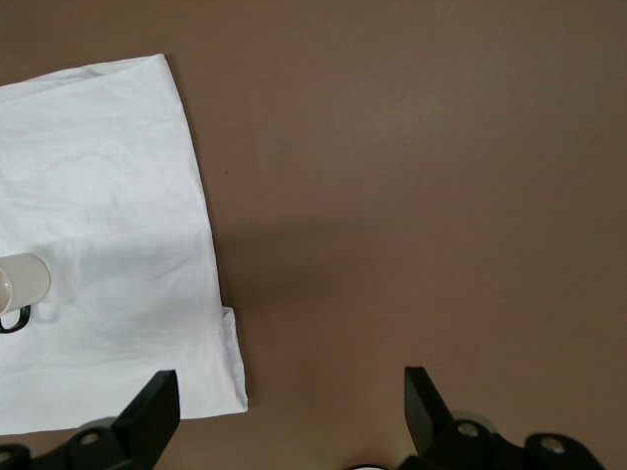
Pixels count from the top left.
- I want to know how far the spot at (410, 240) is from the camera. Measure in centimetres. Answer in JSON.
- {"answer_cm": 61.2}
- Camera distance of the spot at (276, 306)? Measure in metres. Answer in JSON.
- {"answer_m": 0.650}
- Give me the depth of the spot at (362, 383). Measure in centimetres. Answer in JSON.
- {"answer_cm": 66.3}
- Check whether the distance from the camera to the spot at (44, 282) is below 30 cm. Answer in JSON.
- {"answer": false}
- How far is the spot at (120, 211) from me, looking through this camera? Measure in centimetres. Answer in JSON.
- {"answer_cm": 63.4}
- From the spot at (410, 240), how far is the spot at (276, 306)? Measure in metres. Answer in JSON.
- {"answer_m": 0.247}
